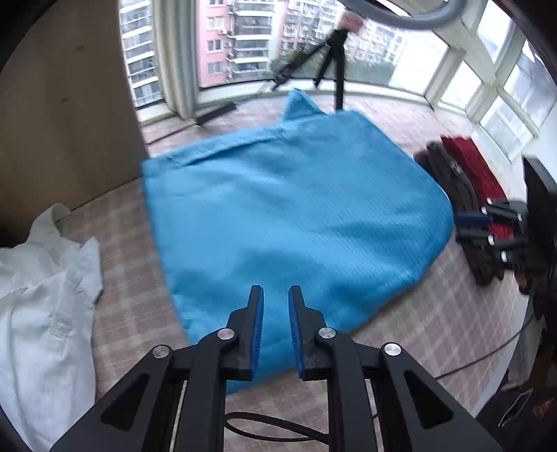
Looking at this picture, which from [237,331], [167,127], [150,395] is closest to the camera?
[150,395]

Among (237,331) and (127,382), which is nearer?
(127,382)

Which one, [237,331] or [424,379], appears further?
[237,331]

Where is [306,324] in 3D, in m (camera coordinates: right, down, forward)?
(0.013, 0.038, 0.083)

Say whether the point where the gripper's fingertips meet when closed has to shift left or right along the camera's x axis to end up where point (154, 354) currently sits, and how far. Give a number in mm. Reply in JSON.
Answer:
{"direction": "left", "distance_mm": 43}

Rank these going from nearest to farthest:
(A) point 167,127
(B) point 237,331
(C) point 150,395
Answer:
(C) point 150,395 → (B) point 237,331 → (A) point 167,127

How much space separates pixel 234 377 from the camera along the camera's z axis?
0.198 ft

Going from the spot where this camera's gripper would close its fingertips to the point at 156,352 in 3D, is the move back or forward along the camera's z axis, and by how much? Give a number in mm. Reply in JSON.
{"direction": "back", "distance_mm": 71}

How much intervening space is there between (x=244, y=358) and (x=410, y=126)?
0.601m

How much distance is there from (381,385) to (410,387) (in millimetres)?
11

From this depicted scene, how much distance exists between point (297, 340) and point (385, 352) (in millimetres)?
34

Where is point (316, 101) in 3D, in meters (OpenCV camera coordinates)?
(0.089, -0.287, 0.393)

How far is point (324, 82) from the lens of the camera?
0.419m

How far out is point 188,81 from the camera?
0.258 metres

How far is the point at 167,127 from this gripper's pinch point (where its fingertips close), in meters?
0.344

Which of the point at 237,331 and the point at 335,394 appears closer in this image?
the point at 335,394

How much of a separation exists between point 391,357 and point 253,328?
54 millimetres

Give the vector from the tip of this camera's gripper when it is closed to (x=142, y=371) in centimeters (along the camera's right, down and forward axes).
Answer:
(-4.3, 1.0, -8.1)

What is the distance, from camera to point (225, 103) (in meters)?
0.340

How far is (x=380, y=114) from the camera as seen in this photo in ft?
1.360

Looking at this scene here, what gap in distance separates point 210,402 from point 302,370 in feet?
0.109

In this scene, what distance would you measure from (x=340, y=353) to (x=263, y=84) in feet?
1.535

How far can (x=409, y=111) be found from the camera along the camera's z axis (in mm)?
466

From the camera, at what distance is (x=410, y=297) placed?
230mm

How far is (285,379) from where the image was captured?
6.97 inches

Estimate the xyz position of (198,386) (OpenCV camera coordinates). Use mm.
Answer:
(-22, 44, 46)

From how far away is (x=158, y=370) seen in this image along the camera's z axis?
0.168 ft
